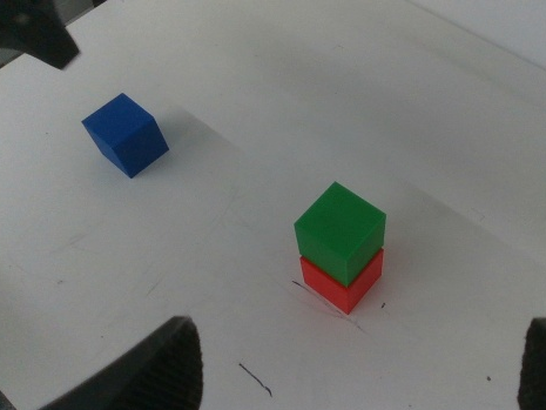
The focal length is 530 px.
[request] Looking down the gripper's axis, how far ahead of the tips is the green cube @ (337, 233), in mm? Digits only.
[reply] 254
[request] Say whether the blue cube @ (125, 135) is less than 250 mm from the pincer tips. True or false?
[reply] false
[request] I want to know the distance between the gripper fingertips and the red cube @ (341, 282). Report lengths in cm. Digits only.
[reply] 30.6
